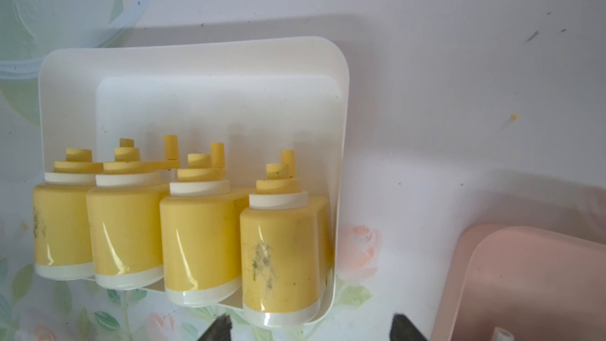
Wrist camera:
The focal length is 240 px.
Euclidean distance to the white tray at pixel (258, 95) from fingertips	17.6 cm.
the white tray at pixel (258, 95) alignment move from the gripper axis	Left 4.8 cm, up 6.0 cm.
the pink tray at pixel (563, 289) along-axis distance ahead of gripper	6.2 cm.
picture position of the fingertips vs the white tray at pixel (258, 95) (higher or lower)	Lower.
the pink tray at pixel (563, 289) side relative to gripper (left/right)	Right.
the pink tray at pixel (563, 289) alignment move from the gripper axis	Right 17.9 cm, down 4.9 cm.
